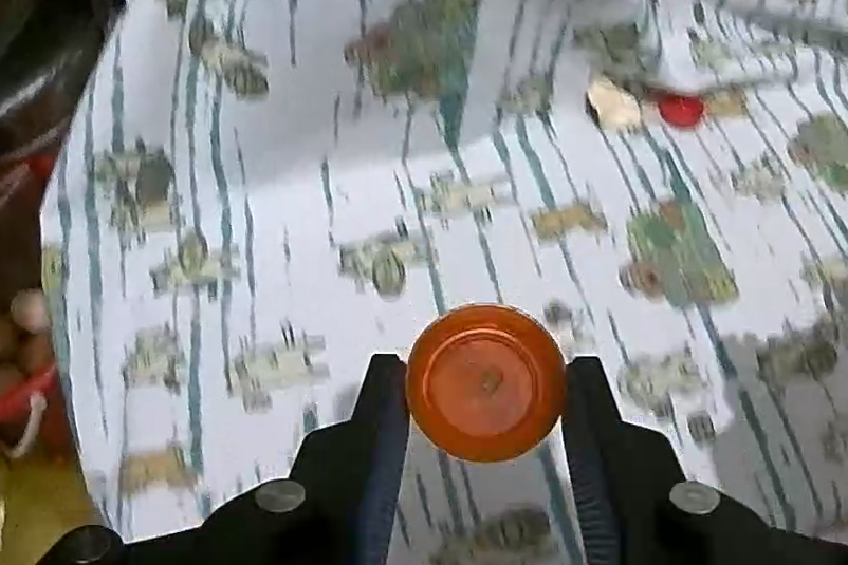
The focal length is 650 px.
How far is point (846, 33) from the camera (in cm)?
43.2
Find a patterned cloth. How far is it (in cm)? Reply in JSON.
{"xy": [535, 32], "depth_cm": 35.2}
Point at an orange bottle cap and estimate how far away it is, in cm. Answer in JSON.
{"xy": [487, 396], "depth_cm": 11.8}
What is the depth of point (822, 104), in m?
0.436
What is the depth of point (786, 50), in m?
0.429
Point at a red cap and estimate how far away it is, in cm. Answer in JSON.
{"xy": [680, 108], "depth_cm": 42.0}
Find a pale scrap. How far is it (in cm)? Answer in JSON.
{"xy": [614, 106], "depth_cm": 40.7}
